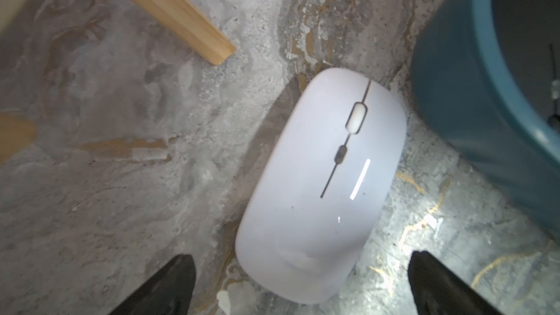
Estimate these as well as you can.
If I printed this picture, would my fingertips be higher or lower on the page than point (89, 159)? lower
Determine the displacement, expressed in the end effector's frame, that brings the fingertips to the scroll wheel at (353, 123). 0.9 inches right, then 1.7 inches up, then 1.2 inches forward
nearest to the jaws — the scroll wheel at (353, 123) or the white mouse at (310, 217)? the white mouse
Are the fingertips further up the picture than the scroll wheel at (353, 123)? no
